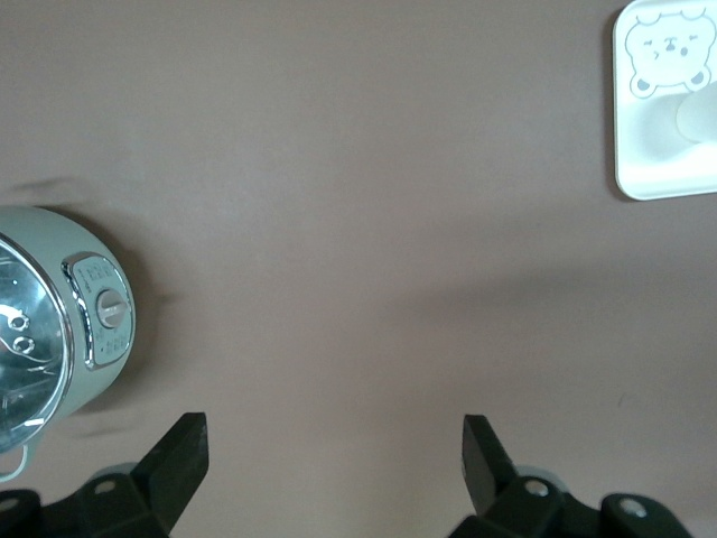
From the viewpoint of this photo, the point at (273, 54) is nineteen inches away.
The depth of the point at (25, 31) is nineteen inches.
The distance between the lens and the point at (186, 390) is twenty-two inches.
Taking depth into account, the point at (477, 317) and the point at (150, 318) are sixteen inches apart.
